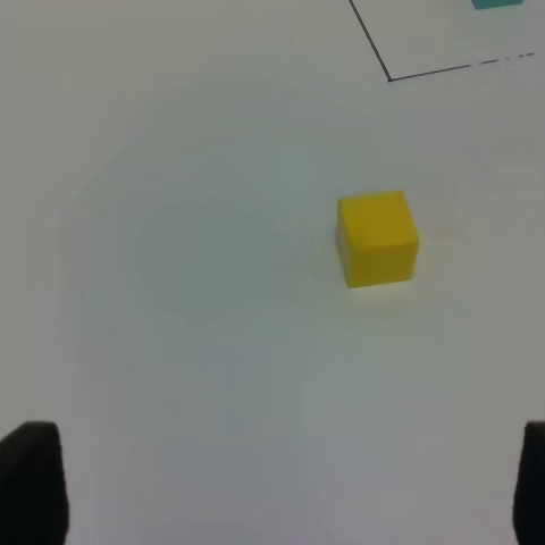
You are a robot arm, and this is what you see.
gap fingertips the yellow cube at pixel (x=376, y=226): 0.285 meters.
